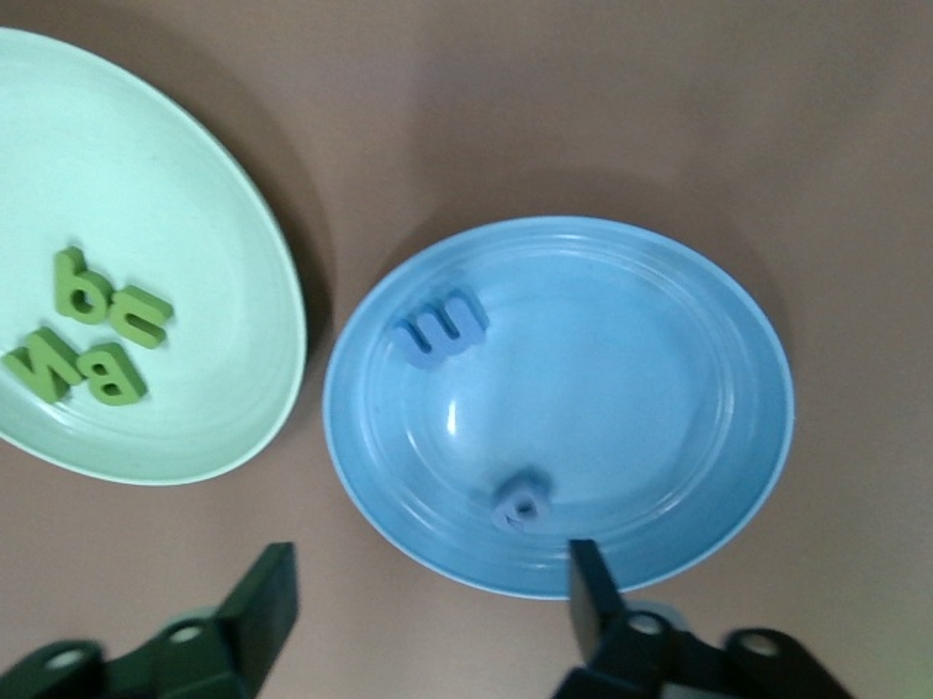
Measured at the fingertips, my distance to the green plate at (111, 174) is twenty centimetres.
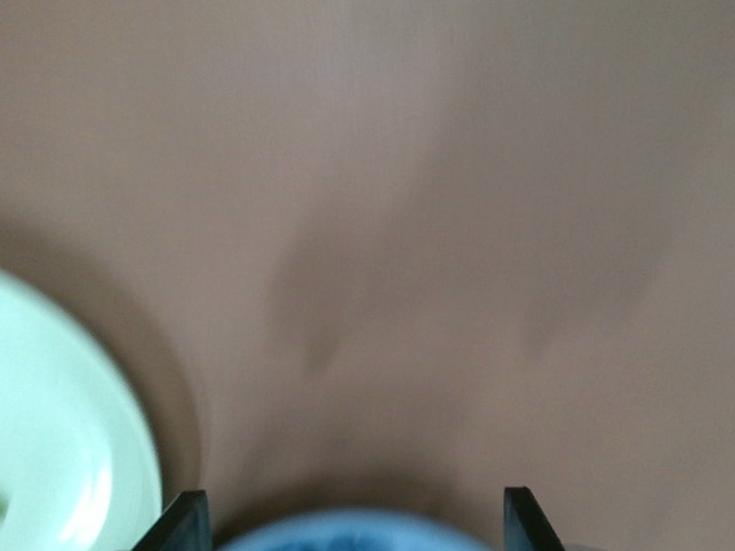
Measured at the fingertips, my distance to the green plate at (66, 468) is fifteen centimetres.
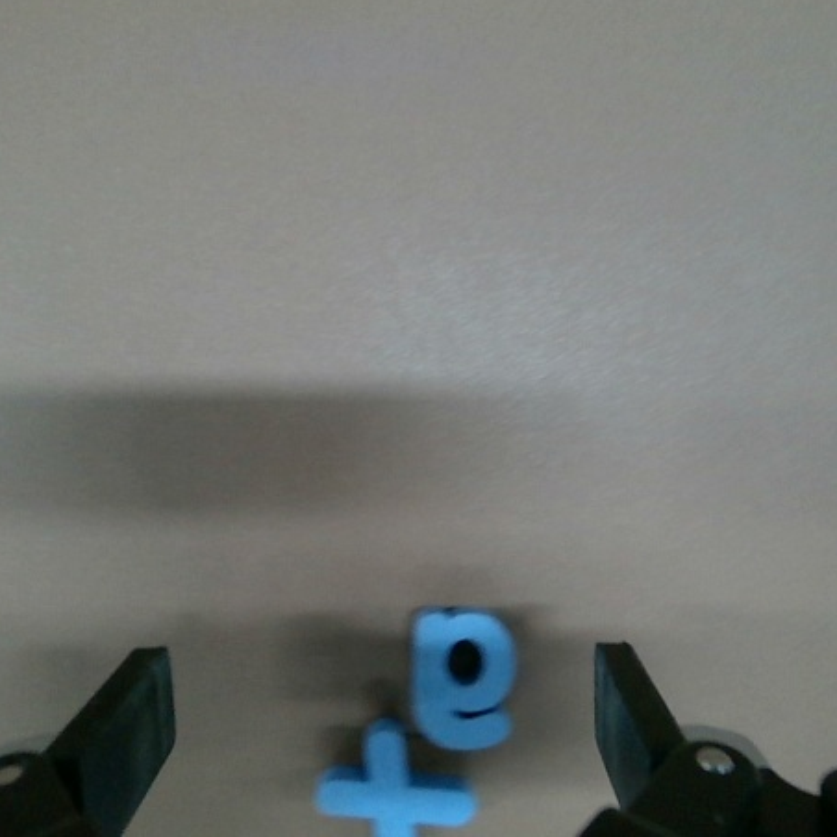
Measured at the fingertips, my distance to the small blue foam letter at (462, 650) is two centimetres.
